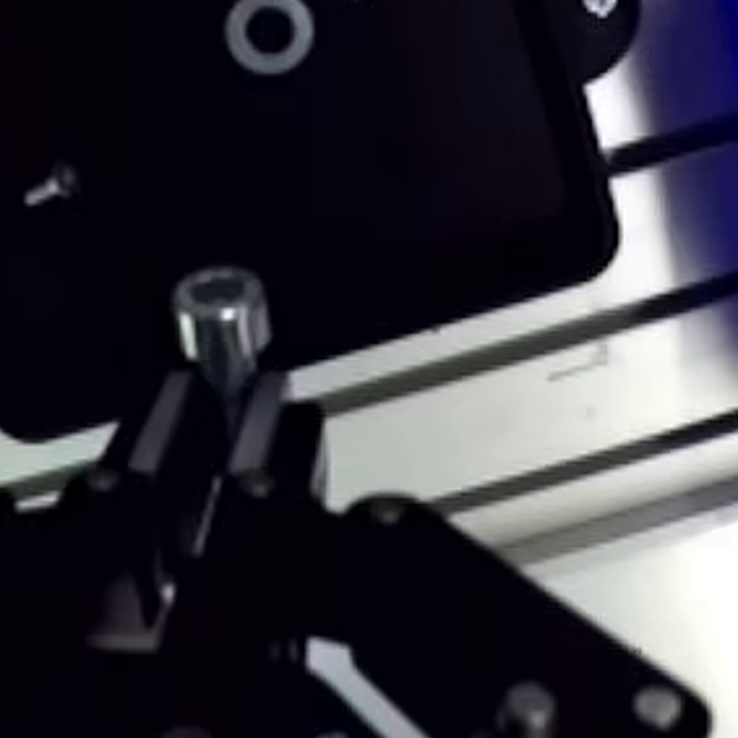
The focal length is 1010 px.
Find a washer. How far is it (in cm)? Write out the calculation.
Pixel: (264, 1)
Endpoints: (225, 31), (314, 31)
Size in pixels = 314 - 225 = 89 px
Real size: about 2.4 cm
Distance = focal length * real size / size in pixels = 1010 * 2.4 / 89 = 27.2 cm
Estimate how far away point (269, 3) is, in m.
0.254
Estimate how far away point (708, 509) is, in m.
0.330
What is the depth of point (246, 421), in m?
0.155
